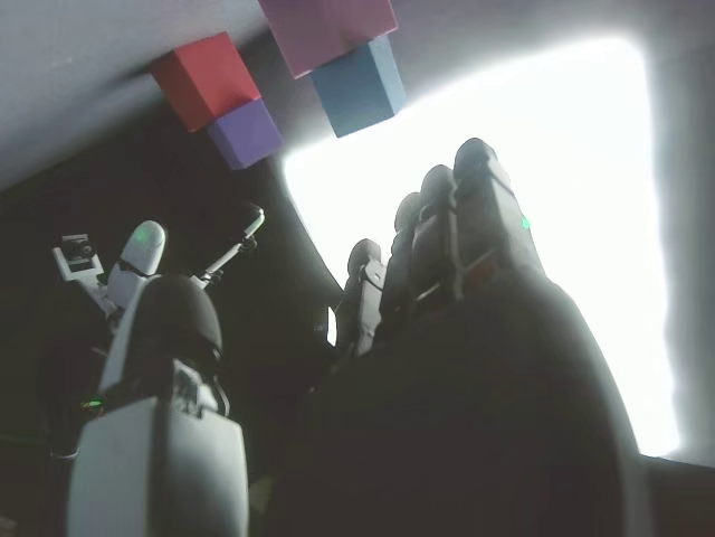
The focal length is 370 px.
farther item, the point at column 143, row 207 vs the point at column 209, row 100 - the point at column 143, row 207
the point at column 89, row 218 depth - 71 cm
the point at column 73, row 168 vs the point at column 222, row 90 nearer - the point at column 222, row 90
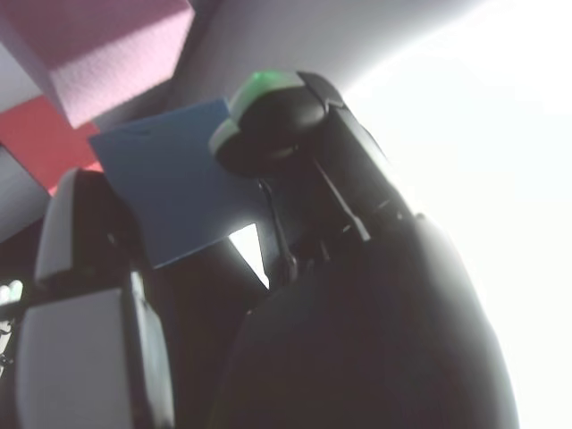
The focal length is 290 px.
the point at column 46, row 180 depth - 22 cm
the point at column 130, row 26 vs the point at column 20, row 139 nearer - the point at column 130, row 26
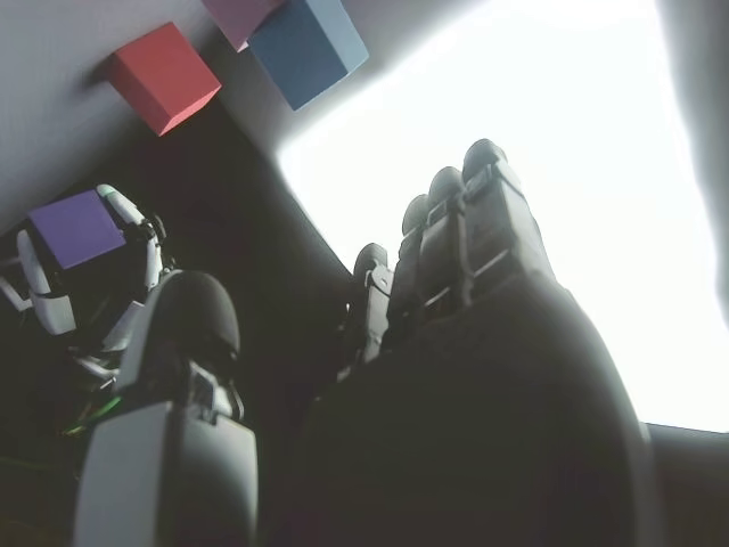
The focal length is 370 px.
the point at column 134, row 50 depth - 30 cm
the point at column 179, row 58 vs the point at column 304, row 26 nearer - the point at column 304, row 26
